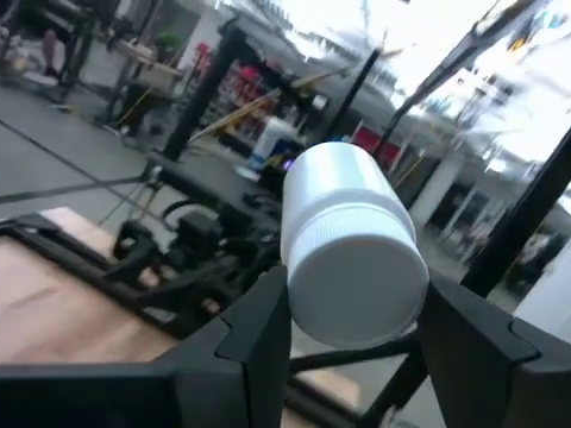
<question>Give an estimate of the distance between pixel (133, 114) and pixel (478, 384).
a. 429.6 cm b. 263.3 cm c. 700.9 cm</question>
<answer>a.</answer>
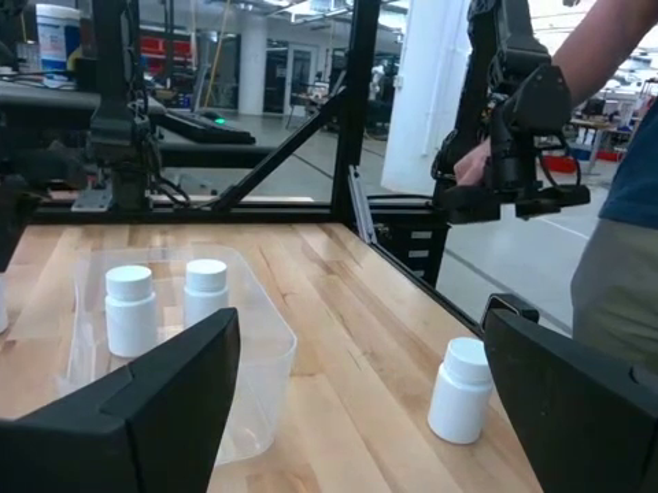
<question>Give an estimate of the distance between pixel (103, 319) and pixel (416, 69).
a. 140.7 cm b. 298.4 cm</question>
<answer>b.</answer>
